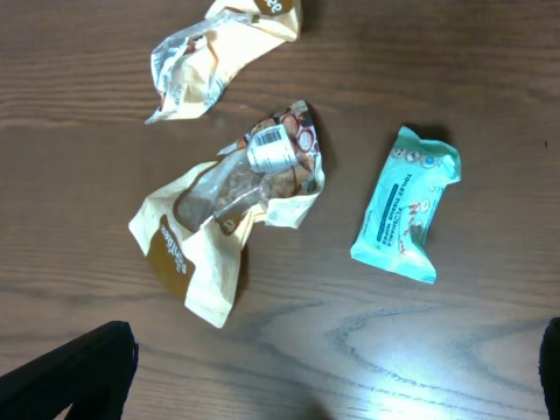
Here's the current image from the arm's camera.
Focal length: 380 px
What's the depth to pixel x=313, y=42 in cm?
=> Looks like 36.8 cm.
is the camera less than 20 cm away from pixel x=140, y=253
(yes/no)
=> No
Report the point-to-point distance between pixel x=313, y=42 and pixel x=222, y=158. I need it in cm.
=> About 14.5 cm, straight-line.
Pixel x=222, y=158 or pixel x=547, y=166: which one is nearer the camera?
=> Pixel x=547, y=166 is closest.
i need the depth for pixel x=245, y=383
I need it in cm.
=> The camera is 37.8 cm from pixel x=245, y=383.
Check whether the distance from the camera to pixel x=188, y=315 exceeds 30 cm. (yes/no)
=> Yes
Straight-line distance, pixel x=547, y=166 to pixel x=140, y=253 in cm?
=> Looks like 40.2 cm.
